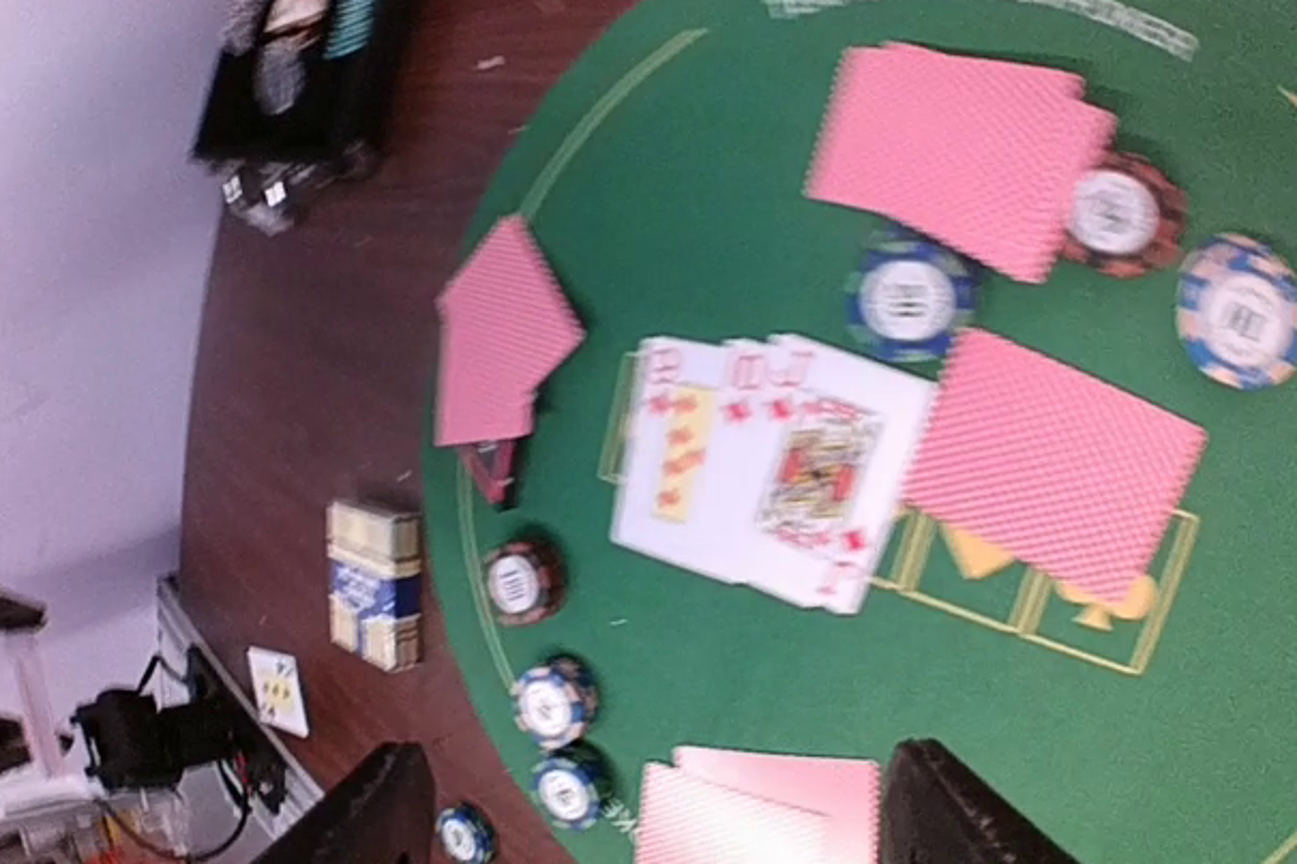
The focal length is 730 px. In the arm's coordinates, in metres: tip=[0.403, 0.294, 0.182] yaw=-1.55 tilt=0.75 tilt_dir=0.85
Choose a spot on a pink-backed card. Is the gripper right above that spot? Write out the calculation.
Pink-backed card: at (1045, 459)
Going straight down, the gripper lands at: (939, 580)
Gap right in the image ~ 0.038 m
Gap up in the image ~ 0.040 m
Image right, in the arm's axes = (cos(yaw), sin(yaw)) = (cos(-1.55), sin(-1.55)) = (0.021, -1.000)
Image up, in the arm's axes = (-sin(yaw), cos(yaw)) = (1.000, 0.021)
Move = gap right * image right + gap up * image up = 0.038 * (0.021, -1.000) + 0.040 * (1.000, 0.021) = (0.041, -0.037) m
Target = tip + move = (0.403, 0.294) + (0.041, -0.037) = (0.444, 0.257) m
Distance to move = sqrt(0.041**2 + (-0.037)**2) = 0.055 m
Lined up (within 0.02 m)? 0.055 >= 0.02, so no
